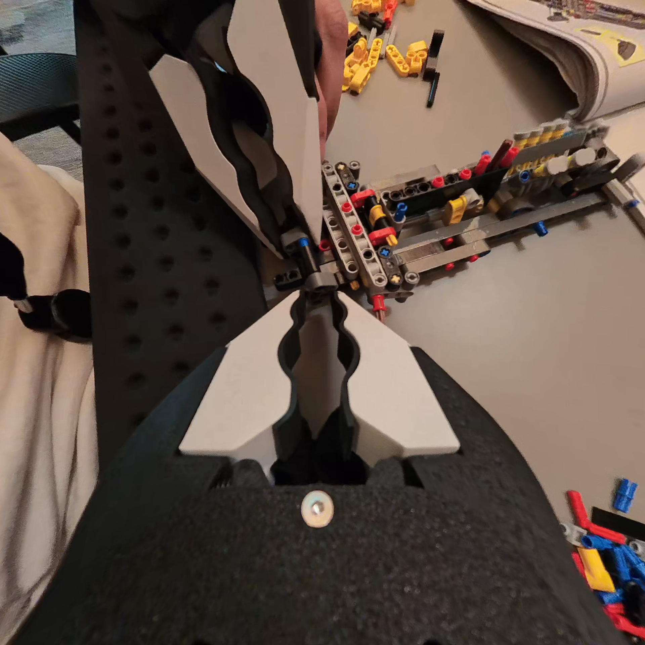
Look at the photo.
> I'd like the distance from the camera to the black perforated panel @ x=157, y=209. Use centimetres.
Roughly 17.0 centimetres.
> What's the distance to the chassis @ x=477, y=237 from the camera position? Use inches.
6.4 inches, roughly.
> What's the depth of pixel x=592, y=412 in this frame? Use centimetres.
About 15.0 centimetres.
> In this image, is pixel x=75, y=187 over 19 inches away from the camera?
No.
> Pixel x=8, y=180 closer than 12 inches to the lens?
Yes.
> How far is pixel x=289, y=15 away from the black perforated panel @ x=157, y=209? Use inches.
About 4.8 inches.
